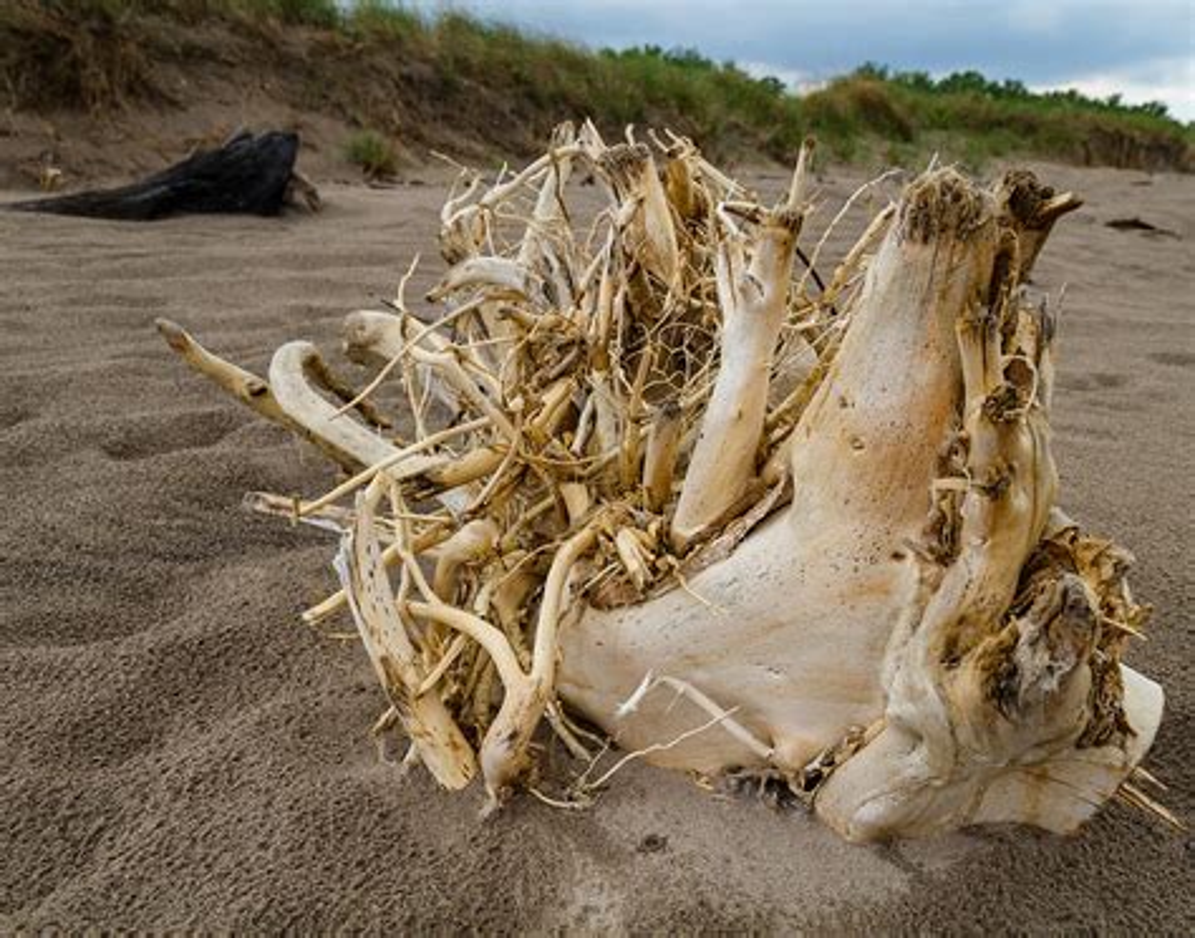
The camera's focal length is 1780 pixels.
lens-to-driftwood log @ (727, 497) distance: 175 centimetres
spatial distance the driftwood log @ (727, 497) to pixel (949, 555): 24 centimetres
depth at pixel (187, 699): 193 centimetres
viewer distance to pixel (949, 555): 163 centimetres
